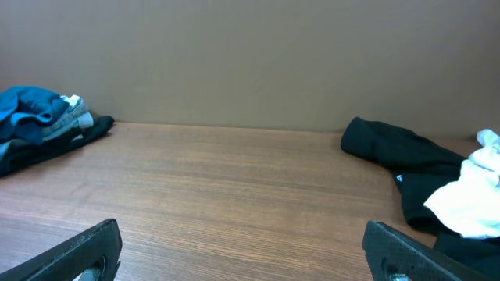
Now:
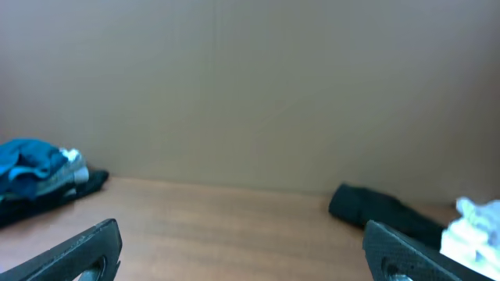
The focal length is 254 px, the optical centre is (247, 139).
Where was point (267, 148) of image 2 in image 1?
[275, 84]
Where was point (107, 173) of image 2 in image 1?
[112, 119]
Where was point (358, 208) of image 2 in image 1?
[372, 141]
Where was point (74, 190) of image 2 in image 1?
[81, 136]
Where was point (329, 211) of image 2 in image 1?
[340, 147]
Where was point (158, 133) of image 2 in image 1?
[159, 74]
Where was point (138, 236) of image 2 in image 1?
[147, 176]
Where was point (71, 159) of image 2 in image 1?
[72, 104]
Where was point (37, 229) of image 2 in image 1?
[50, 171]
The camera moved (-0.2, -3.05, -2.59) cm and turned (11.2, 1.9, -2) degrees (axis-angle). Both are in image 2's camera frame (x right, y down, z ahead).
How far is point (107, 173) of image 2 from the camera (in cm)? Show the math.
Match in image 1: (112, 119)
Lens distortion: small
Without the rotation = (112, 119) rotated by (-11.2, -1.9, 2) degrees = (101, 164)
Parallax in y = 164 - 173 = -9 px, too small to triangulate
Estimated depth ~ 72.6 cm
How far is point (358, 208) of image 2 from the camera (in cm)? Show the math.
Match in image 1: (372, 141)
Lens distortion: small
Without the rotation = (372, 141) rotated by (-11.2, -1.9, 2) degrees = (363, 195)
Parallax in y = 195 - 208 = -13 px
Pixels from centre = 195 - 139 = 56 px
Depth = (focal length * move down - pixels from centre * move ahead) / parallax = (254 * (-3.05) - 56 * (-2.59)) / (-13) = (-774.7 - (-145.04)) / (-13) = -629.66 / (-13) = 48.4 cm
